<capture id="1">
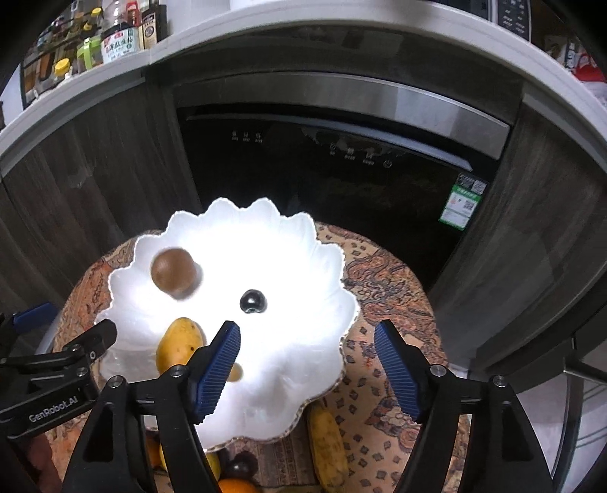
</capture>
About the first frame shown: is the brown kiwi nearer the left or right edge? Left.
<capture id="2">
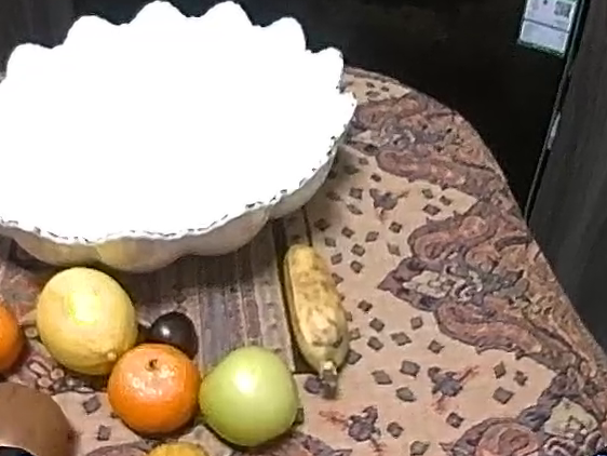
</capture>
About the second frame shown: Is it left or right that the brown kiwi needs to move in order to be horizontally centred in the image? Right.
